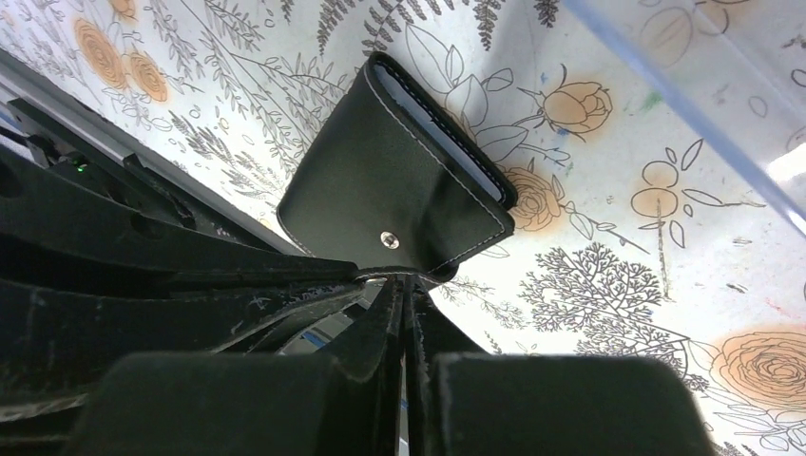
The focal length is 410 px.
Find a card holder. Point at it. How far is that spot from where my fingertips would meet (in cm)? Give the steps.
Where the fingertips would meet: pixel (404, 283), depth ≈ 14.9 cm
Card holder: pixel (398, 199), depth ≈ 16.0 cm
Ahead = object depth − fingertip depth = 16.0 − 14.9 = 1.1 cm
Right of the fingertips ≈ -0.2 cm
Down from the fingertips ≈ -3.1 cm
Straight-line distance = √(ahead² + right² + down²) = √(1.1² + (-0.2)² + (-3.1)²) = 3.3 cm
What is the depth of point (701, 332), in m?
0.146
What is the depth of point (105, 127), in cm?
29.3
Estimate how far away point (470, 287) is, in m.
0.195
